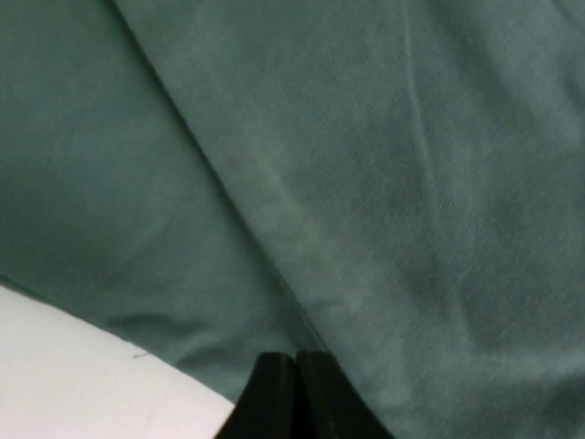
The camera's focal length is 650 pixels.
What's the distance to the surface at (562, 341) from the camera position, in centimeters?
15.5 cm

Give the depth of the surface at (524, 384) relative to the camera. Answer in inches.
6.1 in

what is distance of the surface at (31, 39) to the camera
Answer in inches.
6.1 in

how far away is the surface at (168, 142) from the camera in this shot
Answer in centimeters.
15.6 cm

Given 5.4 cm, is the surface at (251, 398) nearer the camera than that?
no

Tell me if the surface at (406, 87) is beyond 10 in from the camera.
no

